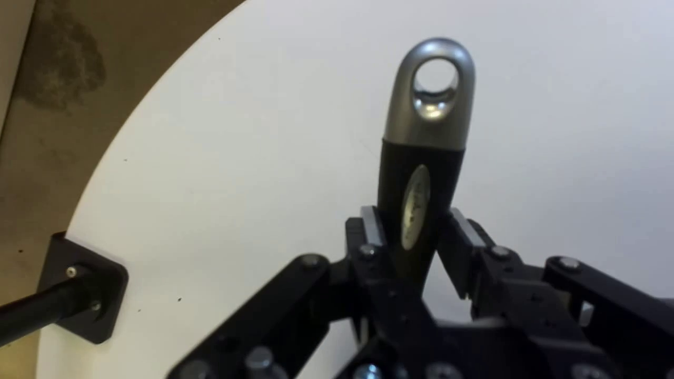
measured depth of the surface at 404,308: 0.094 m.
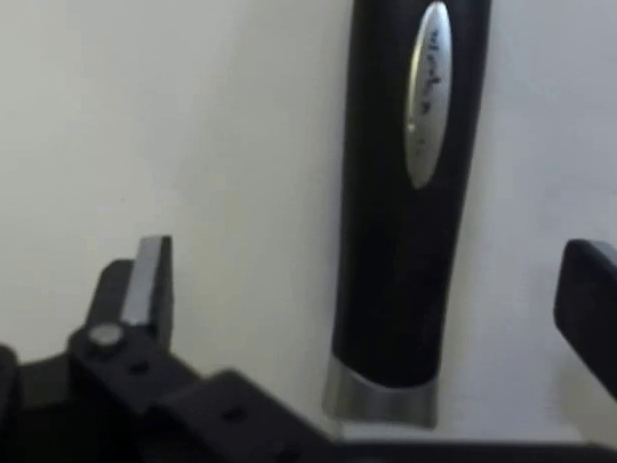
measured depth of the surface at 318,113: 0.180 m.
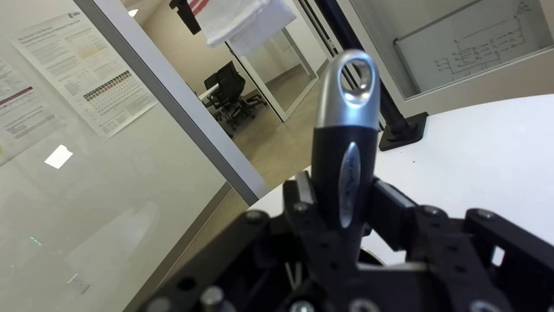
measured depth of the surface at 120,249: 0.985 m.
